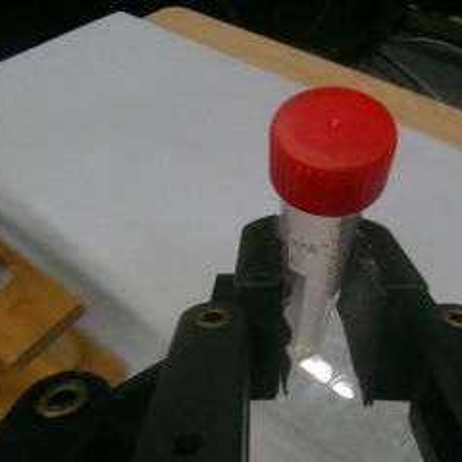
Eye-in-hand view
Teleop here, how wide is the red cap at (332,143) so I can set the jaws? 16 mm
